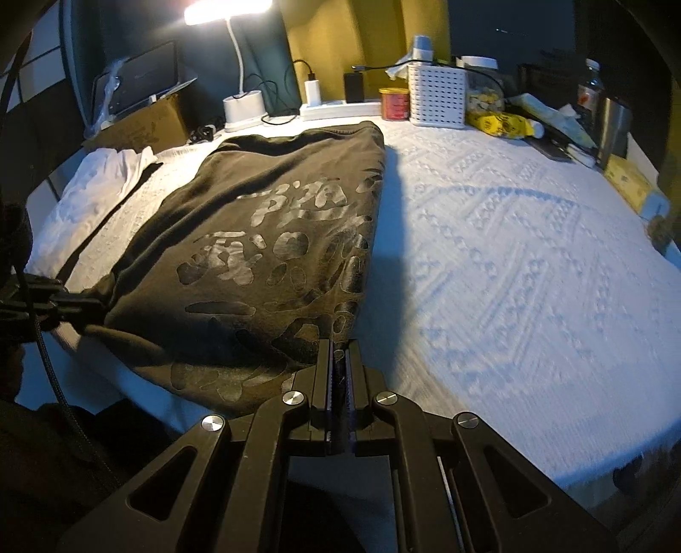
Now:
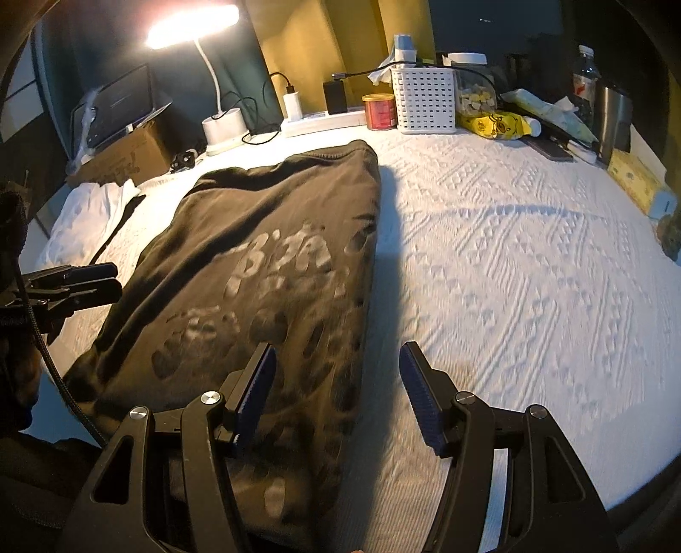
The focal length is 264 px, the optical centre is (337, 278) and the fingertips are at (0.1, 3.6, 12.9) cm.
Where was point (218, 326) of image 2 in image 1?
[245, 244]
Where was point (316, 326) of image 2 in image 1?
[333, 240]
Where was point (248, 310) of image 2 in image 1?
[272, 234]
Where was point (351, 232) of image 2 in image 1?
[361, 178]
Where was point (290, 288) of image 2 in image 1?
[310, 217]
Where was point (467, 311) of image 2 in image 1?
[471, 261]
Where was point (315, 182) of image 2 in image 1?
[329, 151]
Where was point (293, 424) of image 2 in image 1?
[312, 317]
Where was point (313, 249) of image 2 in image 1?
[330, 191]
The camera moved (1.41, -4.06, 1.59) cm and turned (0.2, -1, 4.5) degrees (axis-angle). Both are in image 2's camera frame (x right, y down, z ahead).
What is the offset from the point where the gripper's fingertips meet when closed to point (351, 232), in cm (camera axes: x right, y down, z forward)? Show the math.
Same point in image 1: (361, 178)
Lens distortion: too large to triangulate
Depth by eye ~ 18.5 cm
Right of the camera = (x - centre x) * depth / focal length = (351 - 337) * 18.5 / 264 = 1.0 cm
Down from the camera = (y - centre y) * depth / focal length = (232 - 278) * 18.5 / 264 = -3.2 cm
Offset = (right, down, depth) - fingertips = (1.0, -3.2, 18.5) - (0.1, 3.6, 12.9) = (0.9, -6.8, 5.6) cm
If I closed now, would that point be between the fingertips? no
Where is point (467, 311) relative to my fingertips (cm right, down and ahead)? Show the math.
Same point in image 1: (471, 261)
Lens distortion: too large to triangulate
Depth by eye ~ 15.2 cm
Right of the camera ~ 8.3 cm
Down from the camera ~ 2.0 cm
Offset = (right, down, depth) - fingertips = (8.3, 2.0, 15.2) - (0.1, 3.6, 12.9) = (8.2, -1.6, 2.3) cm
If I closed now, would that point be between the fingertips? no
